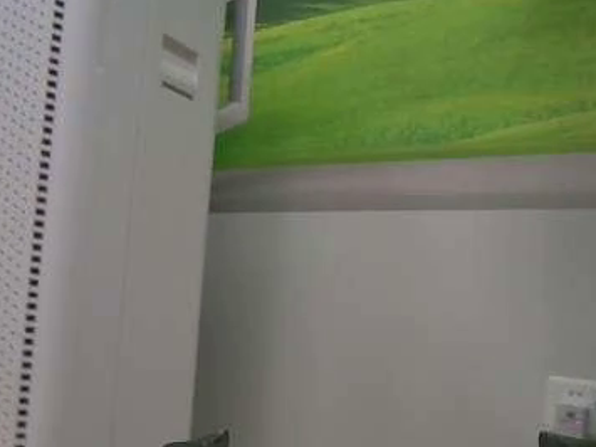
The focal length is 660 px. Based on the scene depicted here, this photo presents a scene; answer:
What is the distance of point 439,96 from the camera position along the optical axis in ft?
3.648

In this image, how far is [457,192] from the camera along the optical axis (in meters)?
1.070

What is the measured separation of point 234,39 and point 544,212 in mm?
712

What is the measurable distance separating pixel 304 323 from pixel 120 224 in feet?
1.443

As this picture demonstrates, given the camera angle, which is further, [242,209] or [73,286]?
[242,209]

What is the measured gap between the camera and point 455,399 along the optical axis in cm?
101.9

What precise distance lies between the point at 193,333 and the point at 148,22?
17.22 inches

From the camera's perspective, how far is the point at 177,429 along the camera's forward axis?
0.957 m

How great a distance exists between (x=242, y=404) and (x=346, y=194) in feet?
1.455

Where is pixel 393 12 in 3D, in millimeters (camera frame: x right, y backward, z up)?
(169, -1181, 365)

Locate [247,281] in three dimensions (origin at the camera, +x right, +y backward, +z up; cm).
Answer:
(-9.5, -126.9, -11.4)

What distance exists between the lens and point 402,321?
1.089 m

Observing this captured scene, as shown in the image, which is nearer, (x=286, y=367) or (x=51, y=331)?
(x=51, y=331)

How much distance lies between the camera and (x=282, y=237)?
1240 mm

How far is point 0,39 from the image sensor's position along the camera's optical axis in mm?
869

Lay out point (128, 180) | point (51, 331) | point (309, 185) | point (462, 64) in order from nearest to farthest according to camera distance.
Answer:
point (51, 331) < point (128, 180) < point (462, 64) < point (309, 185)

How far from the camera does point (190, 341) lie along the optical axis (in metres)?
0.989

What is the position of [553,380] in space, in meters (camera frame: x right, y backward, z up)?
(0.383, -0.940, -0.236)

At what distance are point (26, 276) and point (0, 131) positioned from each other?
18.6 centimetres

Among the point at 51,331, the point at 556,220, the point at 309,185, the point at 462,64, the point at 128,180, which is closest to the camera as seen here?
the point at 51,331

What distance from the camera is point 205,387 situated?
1286 millimetres

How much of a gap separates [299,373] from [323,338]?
0.081 m
